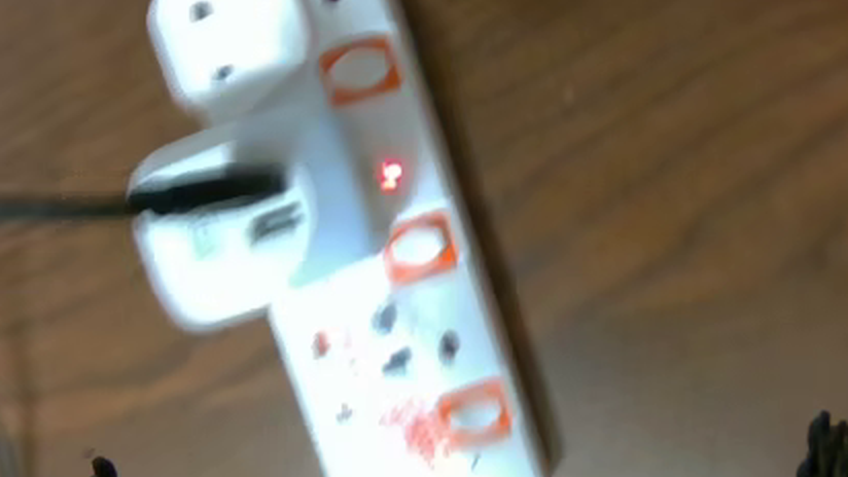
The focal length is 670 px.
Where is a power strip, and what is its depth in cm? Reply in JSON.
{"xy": [348, 255], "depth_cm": 17.5}
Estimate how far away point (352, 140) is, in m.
0.174
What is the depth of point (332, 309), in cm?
20.6
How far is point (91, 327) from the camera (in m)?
0.260
